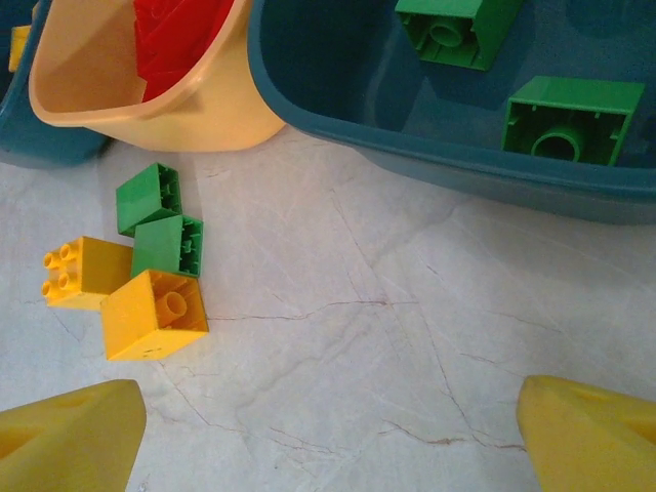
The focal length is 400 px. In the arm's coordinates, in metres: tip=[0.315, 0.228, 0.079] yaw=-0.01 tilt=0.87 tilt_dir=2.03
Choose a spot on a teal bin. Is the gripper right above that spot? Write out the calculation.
Teal bin: pixel (31, 144)
Going straight down, the gripper lands at: (414, 386)
Error right in the picture ≈ -0.217 m
Error up in the picture ≈ 0.142 m
Picture right, in the arm's axes = (cos(yaw), sin(yaw)) = (cos(-0.01), sin(-0.01)) = (1.000, -0.010)
Picture up, in the arm's axes = (-sin(yaw), cos(yaw)) = (0.010, 1.000)
Move = error right · picture right + error up · picture up = -0.217 · (1.000, -0.010) + 0.142 · (0.010, 1.000) = (-0.216, 0.144) m
Goal = tip + move = (0.315, 0.228) + (-0.216, 0.144) = (0.099, 0.372) m
Distance to move = √((-0.216)² + 0.144²) = 0.260 m
Lined up (within 0.02 m)? 0.260 ≥ 0.02, so no
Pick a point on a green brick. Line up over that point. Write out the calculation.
Green brick: pixel (147, 199)
Going straight down, the gripper lands at: (414, 386)
Error right in the picture ≈ -0.142 m
Error up in the picture ≈ 0.100 m
Picture right, in the arm's axes = (cos(yaw), sin(yaw)) = (cos(-0.01), sin(-0.01)) = (1.000, -0.010)
Picture up, in the arm's axes = (-sin(yaw), cos(yaw)) = (0.010, 1.000)
Move = error right · picture right + error up · picture up = -0.142 · (1.000, -0.010) + 0.100 · (0.010, 1.000) = (-0.141, 0.101) m
Goal = tip + move = (0.315, 0.228) + (-0.141, 0.101) = (0.174, 0.329) m
Distance to move = √((-0.141)² + 0.101²) = 0.173 m
Lined up before moving (within 0.02 m)? 0.173 ≥ 0.02, so no
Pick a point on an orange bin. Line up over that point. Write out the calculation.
Orange bin: pixel (85, 82)
Going straight down, the gripper lands at: (414, 386)
Error right in the picture ≈ -0.174 m
Error up in the picture ≈ 0.172 m
Picture right, in the arm's axes = (cos(yaw), sin(yaw)) = (cos(-0.01), sin(-0.01)) = (1.000, -0.010)
Picture up, in the arm's axes = (-sin(yaw), cos(yaw)) = (0.010, 1.000)
Move = error right · picture right + error up · picture up = -0.174 · (1.000, -0.010) + 0.172 · (0.010, 1.000) = (-0.172, 0.174) m
Goal = tip + move = (0.315, 0.228) + (-0.172, 0.174) = (0.143, 0.402) m
Distance to move = √((-0.172)² + 0.174²) = 0.245 m
Lined up before moving (within 0.02 m)? 0.245 ≥ 0.02, so no
